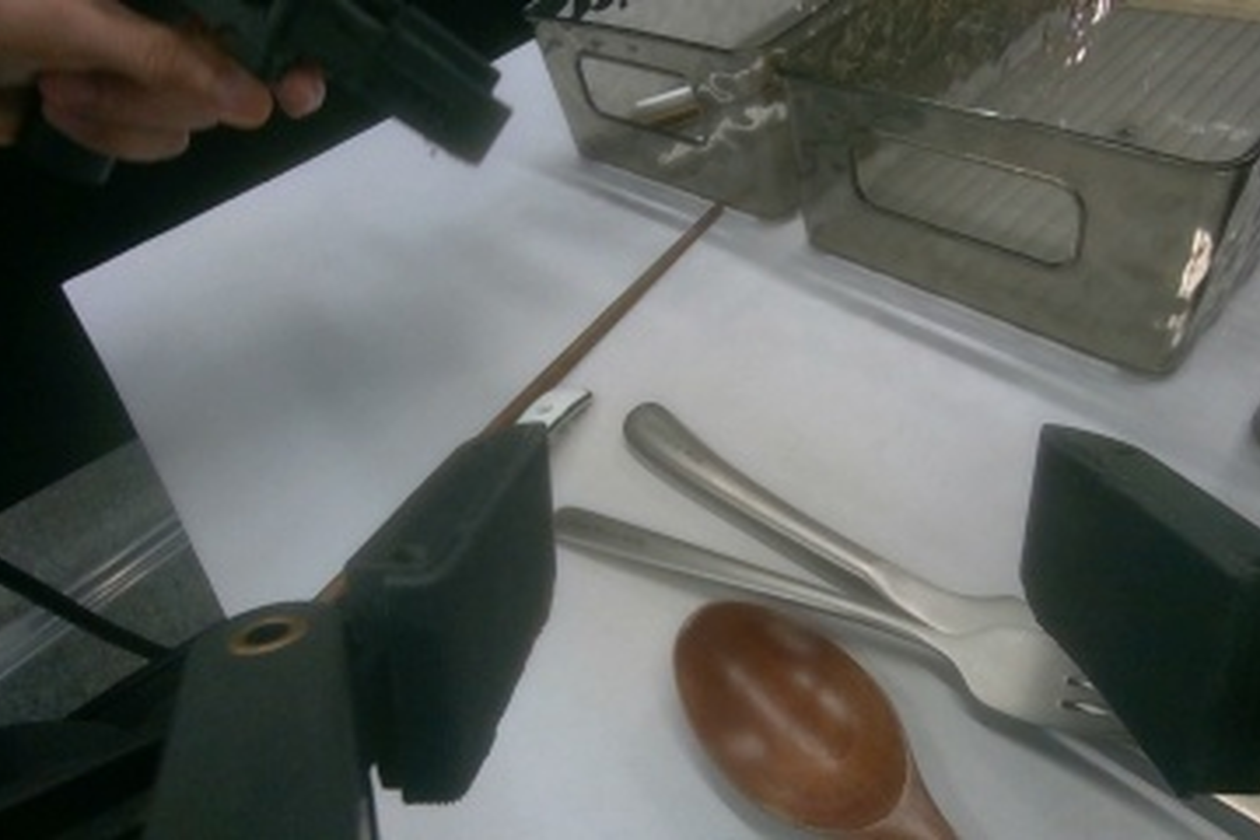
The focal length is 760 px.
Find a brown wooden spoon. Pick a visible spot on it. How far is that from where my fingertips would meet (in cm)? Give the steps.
Where the fingertips would meet: at (780, 464), depth ~ 11.2 cm
Brown wooden spoon: at (792, 726), depth ~ 17.1 cm
Forward = object depth - fingertip depth = 17.1 - 11.2 = 5.9 cm
Right of the fingertips ~ 0.7 cm
Down from the fingertips ~ 6.2 cm
Distance = sqrt(forward**2 + right**2 + down**2) = sqrt(5.9**2 + 0.7**2 + 6.2**2) = 8.6 cm
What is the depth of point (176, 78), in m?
0.244
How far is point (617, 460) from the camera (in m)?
0.263
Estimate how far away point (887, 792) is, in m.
0.164
